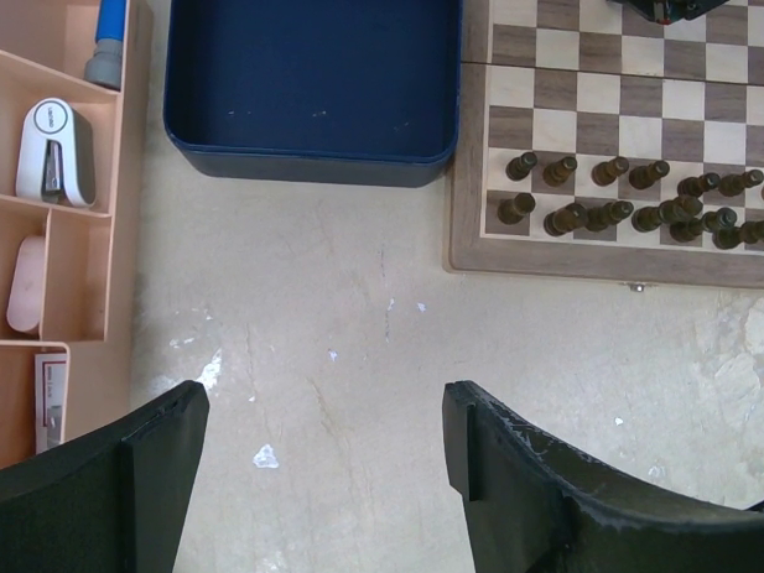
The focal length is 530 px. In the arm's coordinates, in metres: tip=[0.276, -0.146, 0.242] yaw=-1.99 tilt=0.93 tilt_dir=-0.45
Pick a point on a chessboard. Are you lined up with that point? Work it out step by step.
Chessboard: pixel (586, 89)
Spot straight below the gripper: (335, 370)
Error right in the image ≈ 0.174 m
Error up in the image ≈ 0.195 m
Image right, in the arm's axes = (cos(yaw), sin(yaw)) = (cos(-1.99), sin(-1.99)) = (-0.407, -0.913)
Image up, in the arm's axes = (-sin(yaw), cos(yaw)) = (0.913, -0.407)
Move = error right * image right + error up * image up = 0.174 * (-0.407, -0.913) + 0.195 * (0.913, -0.407) = (0.107, -0.238) m
Goal = tip + move = (0.276, -0.146) + (0.107, -0.238) = (0.383, -0.384) m
Length of the move = sqrt(0.107^2 + (-0.238)^2) = 0.261 m
Lined up (within 0.02 m)? 0.261 >= 0.02, so no
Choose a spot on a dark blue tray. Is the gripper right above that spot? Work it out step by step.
Dark blue tray: pixel (313, 83)
Spot straight below the gripper: (335, 370)
Error right in the image ≈ -0.016 m
Error up in the image ≈ 0.206 m
Image right, in the arm's axes = (cos(yaw), sin(yaw)) = (cos(-1.99), sin(-1.99)) = (-0.407, -0.913)
Image up, in the arm's axes = (-sin(yaw), cos(yaw)) = (0.913, -0.407)
Move = error right * image right + error up * image up = -0.016 * (-0.407, -0.913) + 0.206 * (0.913, -0.407) = (0.195, -0.069) m
Goal = tip + move = (0.276, -0.146) + (0.195, -0.069) = (0.471, -0.215) m
Length of the move = sqrt(0.195^2 + (-0.069)^2) = 0.207 m
Lined up (within 0.02 m)? 0.207 >= 0.02, so no
